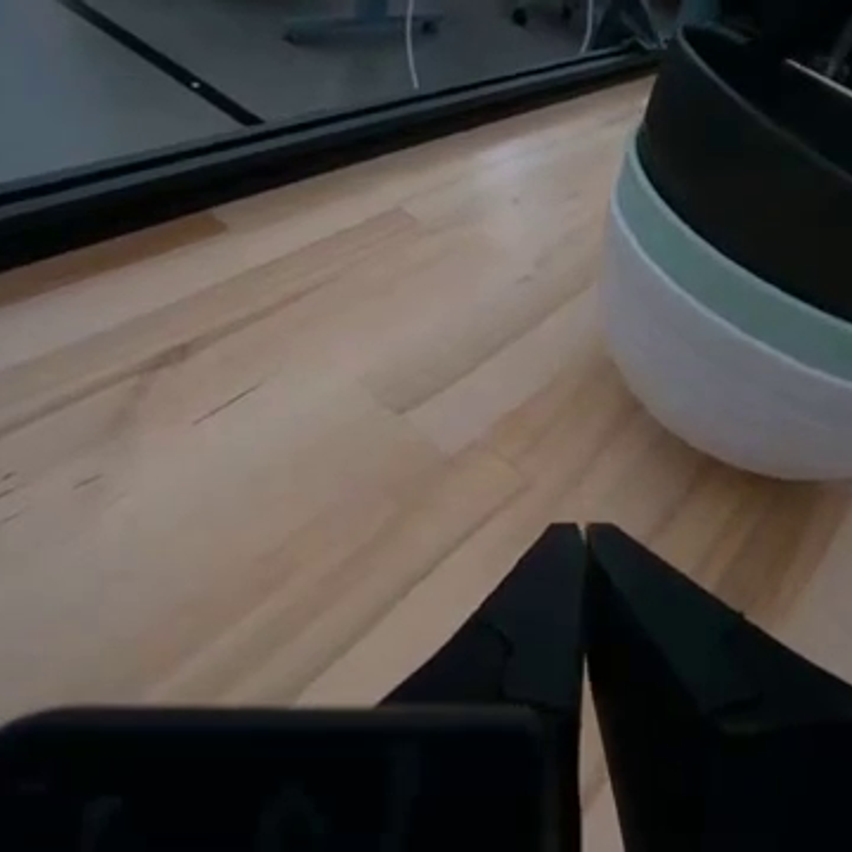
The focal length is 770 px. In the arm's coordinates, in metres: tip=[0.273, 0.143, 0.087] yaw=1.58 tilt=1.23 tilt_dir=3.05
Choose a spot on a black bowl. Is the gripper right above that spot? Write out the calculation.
Black bowl: at (848, 214)
Spot straight below the gripper: (449, 842)
Error right in the picture ≈ 0.064 m
Error up in the picture ≈ 0.104 m
Picture right, in the arm's axes = (cos(yaw), sin(yaw)) = (cos(1.58), sin(1.58)) = (-0.009, 1.000)
Picture up, in the arm's axes = (-sin(yaw), cos(yaw)) = (-1.000, -0.009)
Move = error right × picture right + error up × picture up = 0.064 × (-0.009, 1.000) + 0.104 × (-1.000, -0.009) = (-0.105, 0.063) m
Goal = tip + move = (0.273, 0.143) + (-0.105, 0.063) = (0.168, 0.206) m
Distance to move = √((-0.105)² + 0.063²) = 0.122 m
Lined up (within 0.02 m)? 0.122 ≥ 0.02, so no
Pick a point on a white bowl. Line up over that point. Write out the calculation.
White bowl: at (765, 405)
Spot straight below the gripper: (449, 842)
Error right in the picture ≈ 0.070 m
Error up in the picture ≈ 0.101 m
Picture right, in the arm's axes = (cos(yaw), sin(yaw)) = (cos(1.58), sin(1.58)) = (-0.009, 1.000)
Picture up, in the arm's axes = (-sin(yaw), cos(yaw)) = (-1.000, -0.009)
Move = error right × picture right + error up × picture up = 0.070 × (-0.009, 1.000) + 0.101 × (-1.000, -0.009) = (-0.102, 0.069) m
Goal = tip + move = (0.273, 0.143) + (-0.102, 0.069) = (0.171, 0.212) m
Distance to move = √((-0.102)² + 0.069²) = 0.123 m
Lined up already (within 0.02 m)? 0.123 ≥ 0.02, so no
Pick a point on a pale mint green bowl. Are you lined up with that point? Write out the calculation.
Pale mint green bowl: at (798, 320)
Spot straight below the gripper: (449, 842)
Error right in the picture ≈ 0.065 m
Error up in the picture ≈ 0.101 m
Picture right, in the arm's axes = (cos(yaw), sin(yaw)) = (cos(1.58), sin(1.58)) = (-0.009, 1.000)
Picture up, in the arm's axes = (-sin(yaw), cos(yaw)) = (-1.000, -0.009)
Move = error right × picture right + error up × picture up = 0.065 × (-0.009, 1.000) + 0.101 × (-1.000, -0.009) = (-0.102, 0.064) m
Goal = tip + move = (0.273, 0.143) + (-0.102, 0.064) = (0.171, 0.207) m
Distance to move = √((-0.102)² + 0.064²) = 0.120 m
Lined up (within 0.02 m)? 0.120 ≥ 0.02, so no
